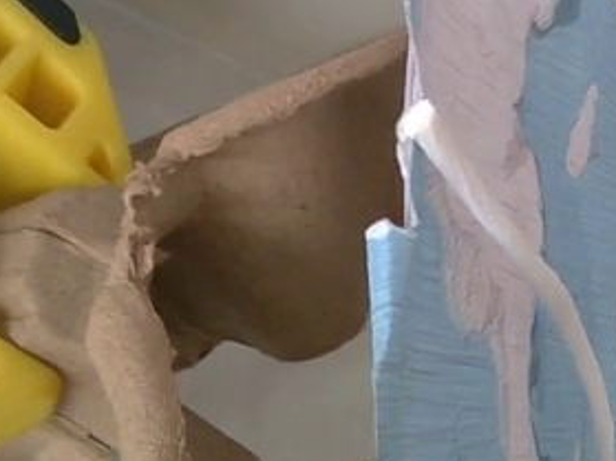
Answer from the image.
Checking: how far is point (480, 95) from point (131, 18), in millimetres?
119 mm
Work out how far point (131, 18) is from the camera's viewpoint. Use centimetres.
20.5 cm
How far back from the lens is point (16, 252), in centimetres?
12.2 cm
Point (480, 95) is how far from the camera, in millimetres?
110 mm
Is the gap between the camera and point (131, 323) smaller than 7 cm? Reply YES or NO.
NO
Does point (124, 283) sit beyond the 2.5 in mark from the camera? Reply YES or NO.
YES
